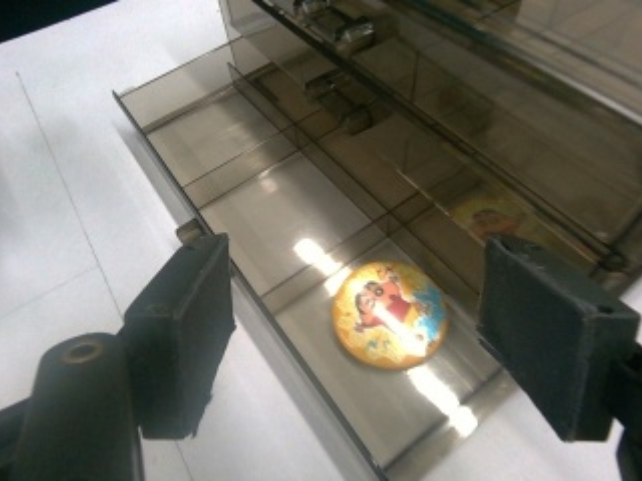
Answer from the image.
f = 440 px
the open drawer @ x=225, y=169 or the point at x=225, y=403 farther away: The open drawer @ x=225, y=169.
true distance the round badge @ x=390, y=313 to the point at x=382, y=75: 8.7 cm.
the open drawer @ x=225, y=169 ↔ the point at x=115, y=157 distance: 6.8 cm.
the round badge @ x=390, y=313-the point at x=382, y=75 closer to camera: The point at x=382, y=75.
